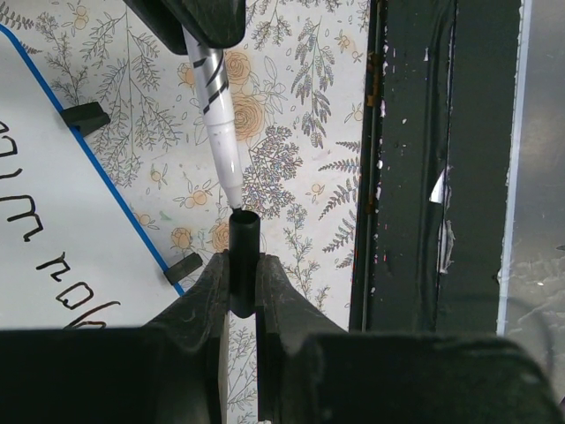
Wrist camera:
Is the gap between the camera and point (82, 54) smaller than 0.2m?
nope
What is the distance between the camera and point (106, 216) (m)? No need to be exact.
0.28
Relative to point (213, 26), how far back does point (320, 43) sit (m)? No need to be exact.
0.23
